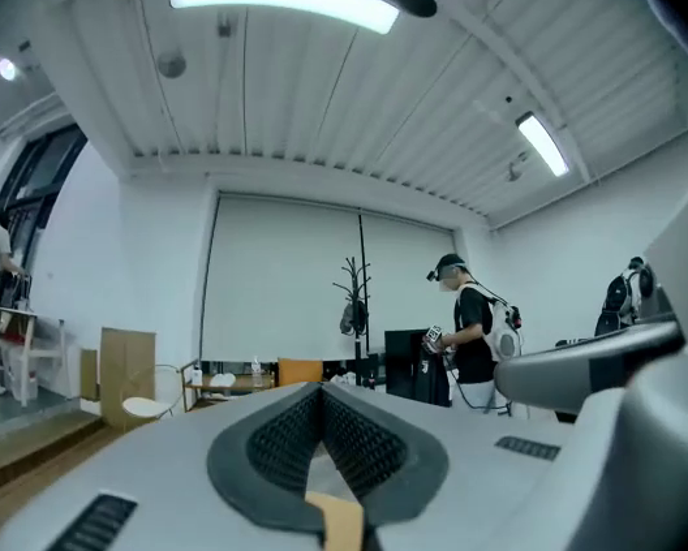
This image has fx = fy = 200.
[INFO] depth order the point at (300, 184) vs the coat stand at pixel (355, 296) - farther: the point at (300, 184)
[INFO] the point at (392, 235) distance from viewpoint: 262 cm
[INFO] farther from camera (the point at (348, 196) vs the point at (464, 197)): the point at (464, 197)
